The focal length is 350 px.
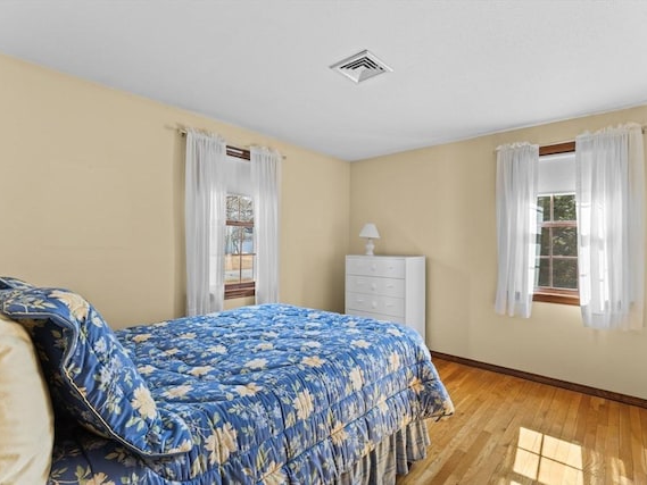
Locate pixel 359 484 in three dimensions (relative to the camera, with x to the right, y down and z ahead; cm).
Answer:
(18, 119, 173)

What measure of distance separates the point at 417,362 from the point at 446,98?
6.86 feet

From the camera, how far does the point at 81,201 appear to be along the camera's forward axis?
270 centimetres

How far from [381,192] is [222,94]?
242cm

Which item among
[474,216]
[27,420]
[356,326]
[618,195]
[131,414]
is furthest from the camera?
[474,216]

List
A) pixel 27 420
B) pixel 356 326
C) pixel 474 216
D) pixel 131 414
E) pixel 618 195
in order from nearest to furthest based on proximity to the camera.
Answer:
pixel 27 420 < pixel 131 414 < pixel 356 326 < pixel 618 195 < pixel 474 216

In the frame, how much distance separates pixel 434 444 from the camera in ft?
7.53

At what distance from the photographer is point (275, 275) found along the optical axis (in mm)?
3893

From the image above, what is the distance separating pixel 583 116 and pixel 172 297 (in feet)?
13.3

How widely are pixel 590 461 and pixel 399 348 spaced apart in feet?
4.48

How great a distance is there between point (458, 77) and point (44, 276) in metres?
3.25

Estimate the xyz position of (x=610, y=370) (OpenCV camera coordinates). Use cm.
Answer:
(248, 111, 300)

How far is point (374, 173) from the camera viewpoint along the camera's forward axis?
15.5 ft

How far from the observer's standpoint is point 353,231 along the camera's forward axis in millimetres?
4991

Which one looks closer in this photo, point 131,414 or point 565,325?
point 131,414

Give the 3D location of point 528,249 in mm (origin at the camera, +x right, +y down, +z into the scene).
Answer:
(1969, 66, 3353)

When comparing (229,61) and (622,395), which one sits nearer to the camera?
(229,61)

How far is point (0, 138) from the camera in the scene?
7.79 feet

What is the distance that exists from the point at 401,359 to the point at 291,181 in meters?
2.76

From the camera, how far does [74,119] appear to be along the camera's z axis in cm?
267

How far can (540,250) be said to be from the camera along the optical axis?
3.43 meters

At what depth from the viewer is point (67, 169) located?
104 inches

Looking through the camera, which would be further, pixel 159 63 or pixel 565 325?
pixel 565 325
